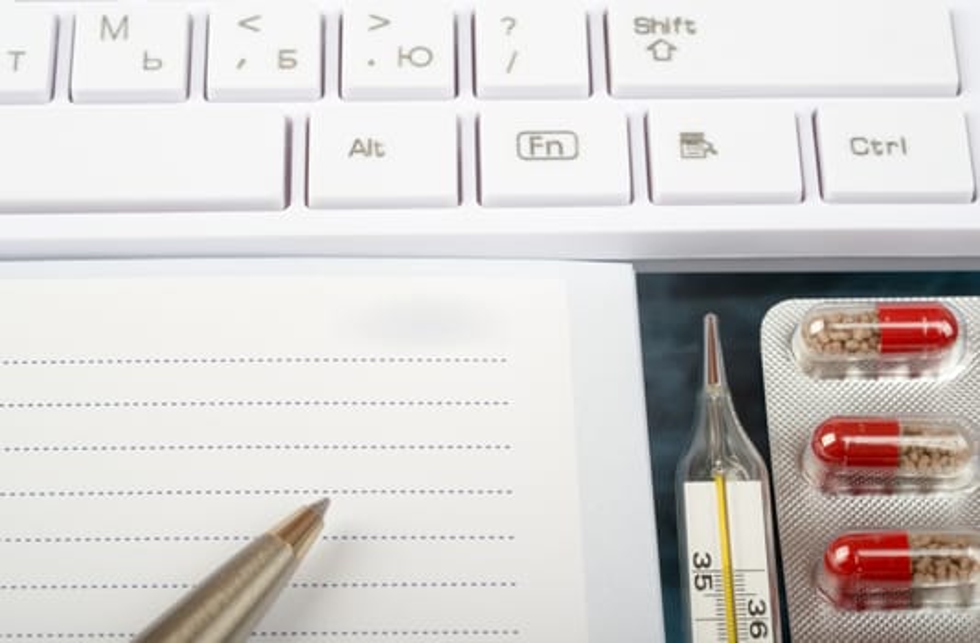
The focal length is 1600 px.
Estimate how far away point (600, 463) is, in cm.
20.8
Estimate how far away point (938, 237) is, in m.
0.217
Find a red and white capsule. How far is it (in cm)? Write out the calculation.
Position in the image: (877, 335)
Opposite edges: (797, 342), (958, 329)
Apparent size = √((958 − 797)² + (342 − 329)²) = 162 px
Physical size ≈ 2.2 cm
Depth = focal length × physical size / apparent size = 1600 × 2.2 / 162 = 21.7 cm
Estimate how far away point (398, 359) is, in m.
0.210
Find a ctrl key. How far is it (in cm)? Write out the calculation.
Position in the image: (894, 153)
Opposite edges: (817, 146), (971, 162)
Apparent size = √((971 − 817)² + (162 − 146)²) = 155 px
Physical size ≈ 2.1 cm
Depth = focal length × physical size / apparent size = 1600 × 2.1 / 155 = 21.7 cm
